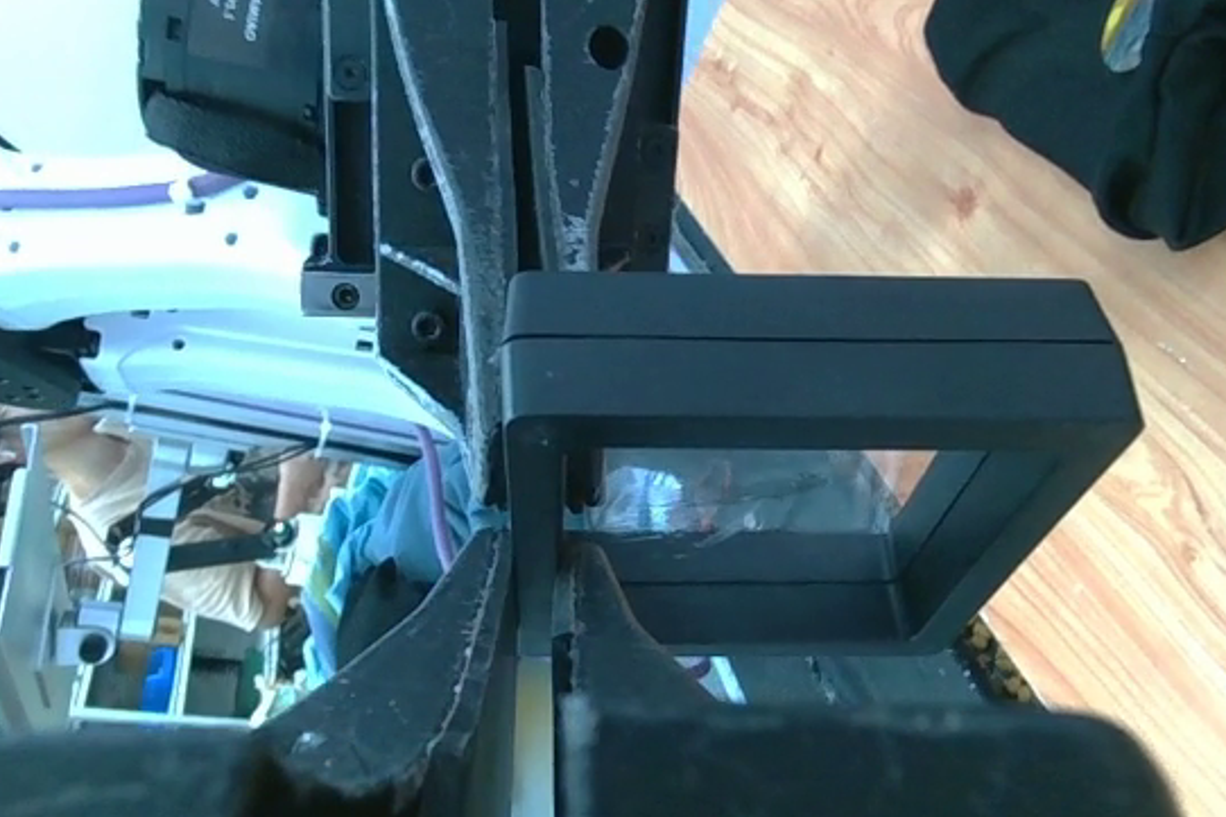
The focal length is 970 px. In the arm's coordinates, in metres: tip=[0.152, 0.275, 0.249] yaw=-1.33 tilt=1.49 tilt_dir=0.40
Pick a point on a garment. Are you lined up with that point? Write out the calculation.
Garment: at (1172, 32)
Spot straight below the gripper: (663, 573)
Error right in the picture ≈ 0.032 m
Error up in the picture ≈ 0.186 m
Picture right, in the arm's axes = (cos(yaw), sin(yaw)) = (cos(-1.33), sin(-1.33)) = (0.238, -0.971)
Picture up, in the arm's axes = (-sin(yaw), cos(yaw)) = (0.971, 0.238)
Move = error right × picture right + error up × picture up = 0.032 × (0.238, -0.971) + 0.186 × (0.971, 0.238) = (0.188, 0.013) m
Target = tip + move = (0.152, 0.275) + (0.188, 0.013) = (0.340, 0.288) m
Length of the move = √(0.188² + 0.013²) = 0.188 m
Lined up (within 0.02 m)? 0.188 ≥ 0.02, so no
